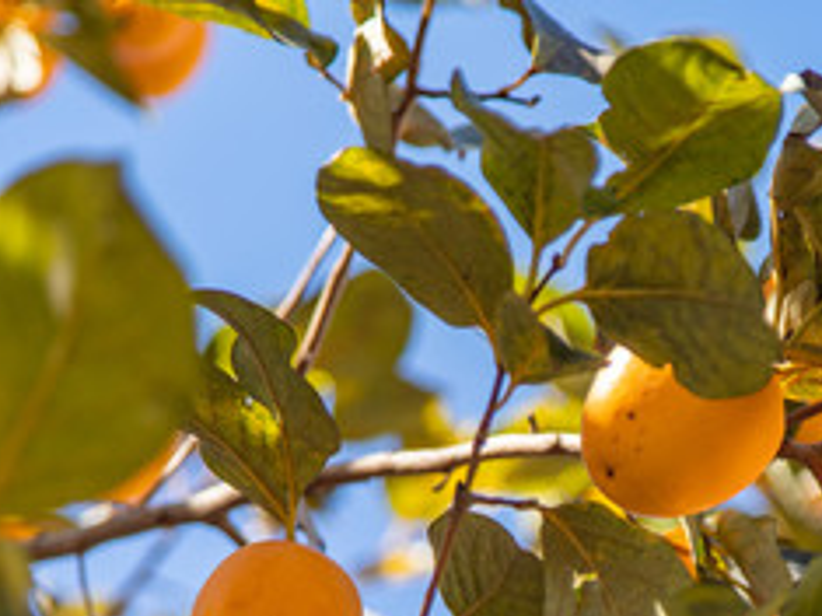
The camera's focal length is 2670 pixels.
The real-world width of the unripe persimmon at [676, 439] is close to 2.7 inches.
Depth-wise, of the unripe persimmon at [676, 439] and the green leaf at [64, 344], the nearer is the green leaf.
